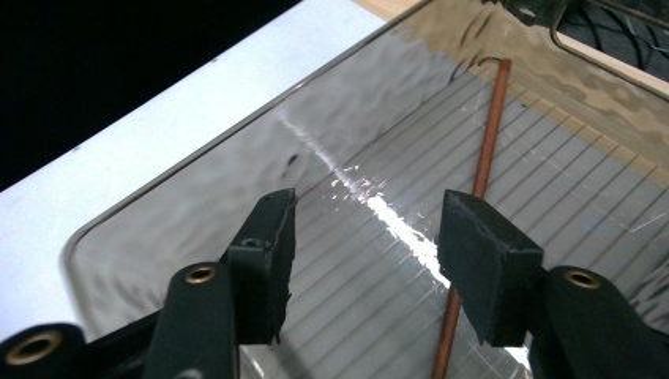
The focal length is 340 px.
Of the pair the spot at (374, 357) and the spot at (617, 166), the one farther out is the spot at (617, 166).
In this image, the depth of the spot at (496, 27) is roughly 214 mm.
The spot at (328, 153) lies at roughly 199 mm from the camera.
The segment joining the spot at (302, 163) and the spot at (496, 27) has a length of 150 mm.
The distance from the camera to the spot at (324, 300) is 177 mm.
